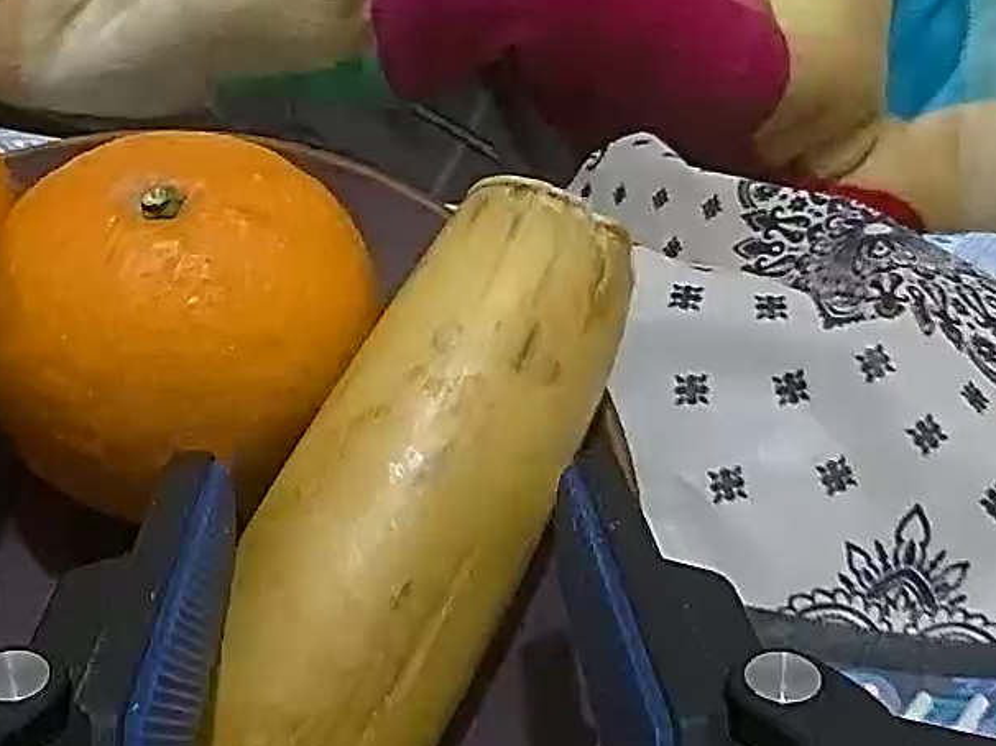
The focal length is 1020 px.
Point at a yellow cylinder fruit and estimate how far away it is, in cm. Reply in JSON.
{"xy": [383, 556], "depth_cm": 11.9}
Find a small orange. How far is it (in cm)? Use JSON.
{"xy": [173, 288], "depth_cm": 14.2}
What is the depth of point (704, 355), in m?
0.186
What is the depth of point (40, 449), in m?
0.148
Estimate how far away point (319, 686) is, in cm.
11.0
